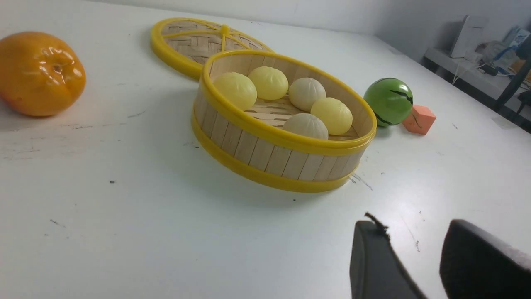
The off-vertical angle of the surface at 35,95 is 1 degree.
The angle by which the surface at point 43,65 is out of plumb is 33 degrees.
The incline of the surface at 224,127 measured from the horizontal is 88 degrees.
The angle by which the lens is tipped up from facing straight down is 58 degrees.
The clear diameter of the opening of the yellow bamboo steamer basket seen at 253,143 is 8.2 in.
